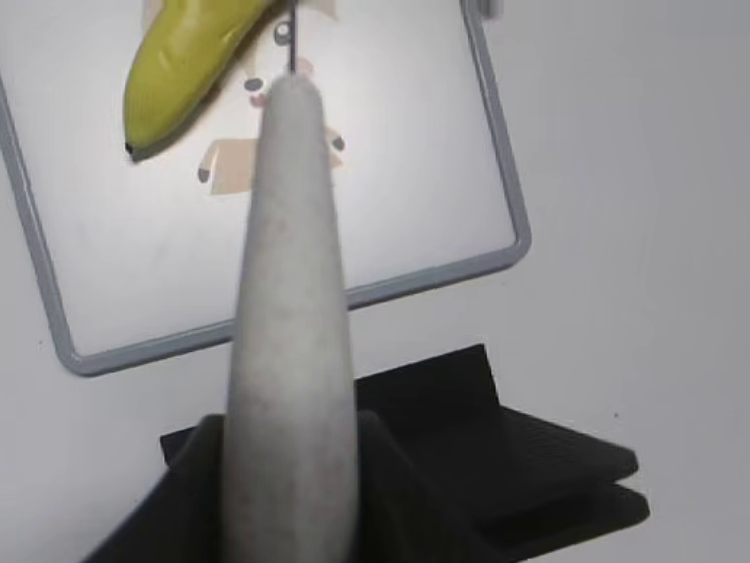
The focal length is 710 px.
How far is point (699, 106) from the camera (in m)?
0.340
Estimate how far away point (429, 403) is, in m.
0.331
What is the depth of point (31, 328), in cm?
31.8
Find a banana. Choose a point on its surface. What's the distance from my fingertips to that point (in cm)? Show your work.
Where the fingertips would meet: pixel (291, 471), depth ~ 12.1 cm
Banana: pixel (189, 44), depth ~ 28.5 cm
Forward = object depth - fingertip depth = 28.5 - 12.1 = 16.4 cm
Right of the fingertips ~ -4.2 cm
Down from the fingertips ~ -13.6 cm
Distance = sqrt(forward**2 + right**2 + down**2) = sqrt(16.4**2 + (-4.2)**2 + (-13.6)**2) = 21.7 cm
